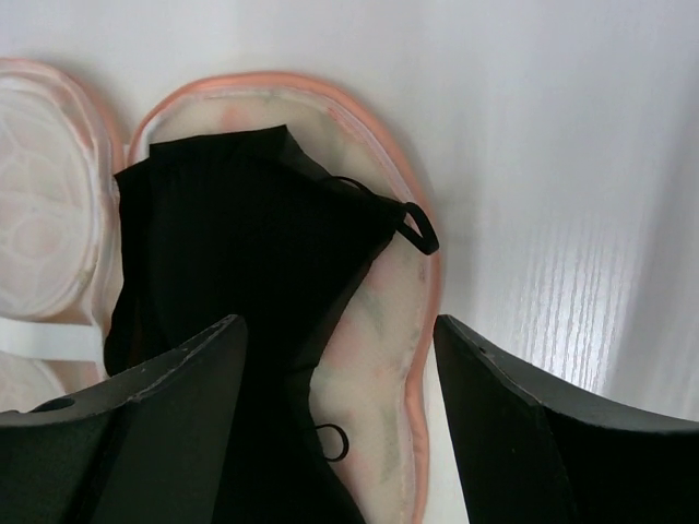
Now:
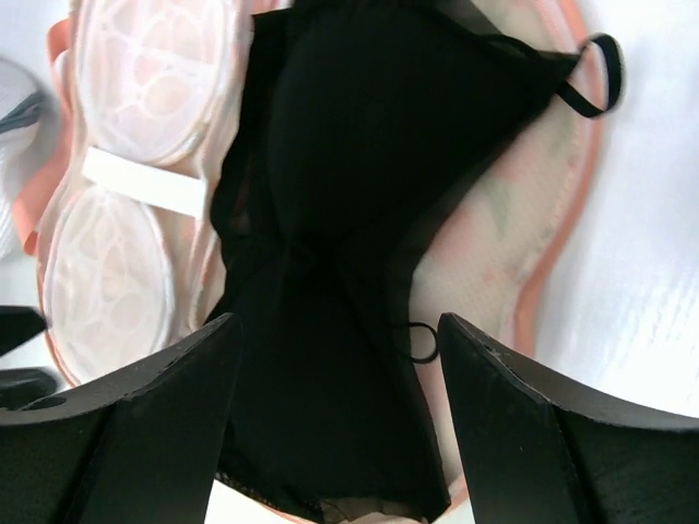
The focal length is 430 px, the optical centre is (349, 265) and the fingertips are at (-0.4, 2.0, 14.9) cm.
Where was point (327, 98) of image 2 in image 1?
[203, 244]
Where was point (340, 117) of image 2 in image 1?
[219, 258]
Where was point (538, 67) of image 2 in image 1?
[378, 207]
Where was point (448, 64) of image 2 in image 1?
[301, 206]
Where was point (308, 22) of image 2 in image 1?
[168, 176]
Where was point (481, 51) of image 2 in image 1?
[326, 195]
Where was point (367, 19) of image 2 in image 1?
[223, 172]
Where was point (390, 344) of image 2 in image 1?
[304, 447]
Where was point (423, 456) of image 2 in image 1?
out of view
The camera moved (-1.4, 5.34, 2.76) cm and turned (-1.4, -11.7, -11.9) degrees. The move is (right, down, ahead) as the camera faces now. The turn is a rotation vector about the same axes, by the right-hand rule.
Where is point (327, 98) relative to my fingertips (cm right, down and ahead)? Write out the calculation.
Match in image 1: (203, 244)
Lens distortion: small
Without the rotation = (203, 244) rotated by (1.4, 11.7, 11.9) degrees = (303, 215)
Shift in y = 215 − 98 = 117 px
Pixels from centre = 215 − 265 = -50 px
Depth = (focal length × move down − pixels from centre × move ahead) ÷ shift = (430 × 5.34 − (-50) × 2.76) ÷ 117 = (2296.2 − (-138)) ÷ 117 = 2434.2 ÷ 117 = 20.8 cm
Right of the camera = (x − centre x) × depth ÷ focal length = (327 − 349) × 20.8 ÷ 430 = -1.1 cm
Down from the camera = (y − centre y) × depth ÷ focal length = (98 − 265) × 20.8 ÷ 430 = -8.1 cm
Offset = (right, down, depth) − fingertips = (-1.1, -8.1, 20.8) − (-0.4, 2.0, 14.9) = (-0.7, -10.1, 5.9) cm
Between the fingers? no
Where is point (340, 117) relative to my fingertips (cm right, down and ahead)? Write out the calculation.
Match in image 1: (219, 258)
Lens distortion: small
Without the rotation = (219, 258) rotated by (1.4, 11.7, 11.9) degrees = (315, 231)
Shift in y = 231 − 117 = 114 px
Pixels from centre = 231 − 265 = -34 px
Depth = (focal length × move down − pixels from centre × move ahead) ÷ shift = (430 × 5.34 − (-34) × 2.76) ÷ 114 = (2296.2 − (-93.84)) ÷ 114 = 2390.04 ÷ 114 = 21.0 cm
Right of the camera = (x − centre x) × depth ÷ focal length = (340 − 349) × 21.0 ÷ 430 = -0.4 cm
Down from the camera = (y − centre y) × depth ÷ focal length = (117 − 265) × 21.0 ÷ 430 = -7.2 cm
Offset = (right, down, depth) − fingertips = (-0.4, -7.2, 21.0) − (-0.4, 2.0, 14.9) = (0.0, -9.2, 6.1) cm
Between the fingers? no
